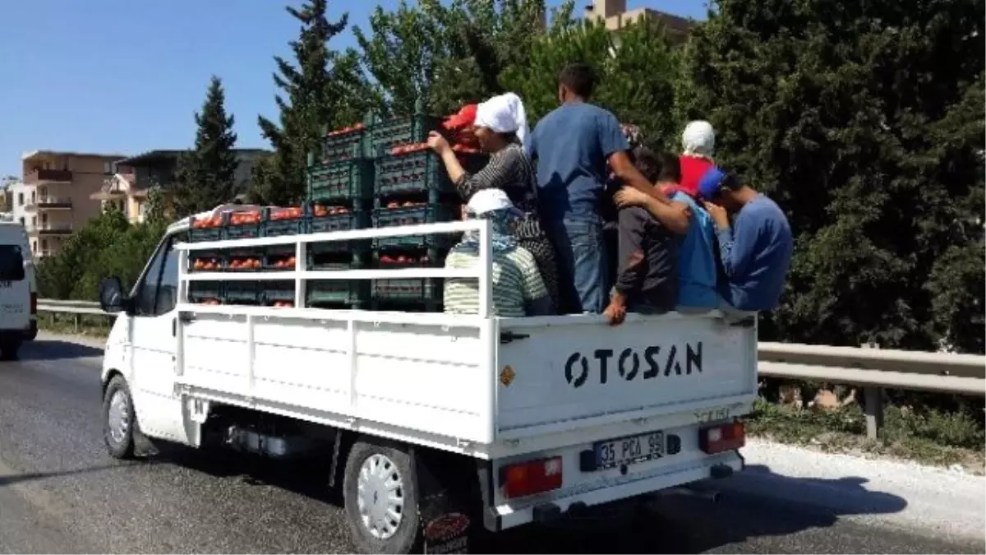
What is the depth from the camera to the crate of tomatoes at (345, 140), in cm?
629.7
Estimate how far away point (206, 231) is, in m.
7.305
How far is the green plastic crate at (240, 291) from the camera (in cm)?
648.4
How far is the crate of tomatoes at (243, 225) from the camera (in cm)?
699.0
